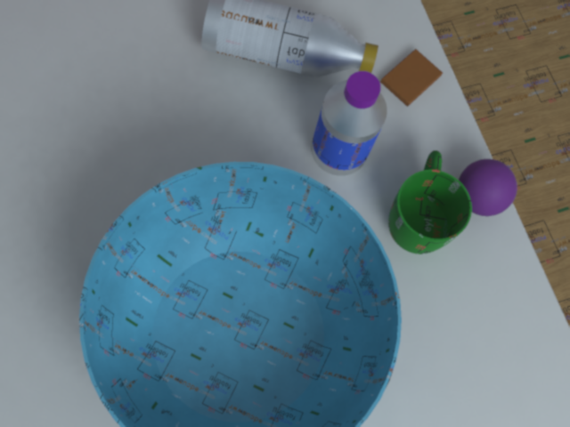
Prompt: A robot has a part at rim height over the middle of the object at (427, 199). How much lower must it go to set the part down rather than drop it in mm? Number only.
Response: 57

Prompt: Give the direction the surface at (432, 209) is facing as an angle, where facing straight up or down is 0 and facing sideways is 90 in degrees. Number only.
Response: 1

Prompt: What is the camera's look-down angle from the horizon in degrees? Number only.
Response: 70

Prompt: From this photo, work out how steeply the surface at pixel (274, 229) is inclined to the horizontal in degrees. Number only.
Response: 53

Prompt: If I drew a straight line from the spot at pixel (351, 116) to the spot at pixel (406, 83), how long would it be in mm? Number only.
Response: 157

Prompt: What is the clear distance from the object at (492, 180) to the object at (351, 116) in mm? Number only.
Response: 91

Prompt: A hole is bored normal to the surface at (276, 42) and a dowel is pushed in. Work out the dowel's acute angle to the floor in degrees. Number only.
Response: 46

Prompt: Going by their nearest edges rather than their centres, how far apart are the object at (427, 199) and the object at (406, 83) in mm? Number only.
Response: 72

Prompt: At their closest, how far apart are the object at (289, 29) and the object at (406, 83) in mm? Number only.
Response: 16

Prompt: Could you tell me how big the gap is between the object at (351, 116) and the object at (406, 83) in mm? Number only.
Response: 59

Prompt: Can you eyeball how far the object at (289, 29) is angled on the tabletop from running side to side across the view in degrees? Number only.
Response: 13

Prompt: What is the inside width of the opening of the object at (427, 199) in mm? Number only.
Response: 66

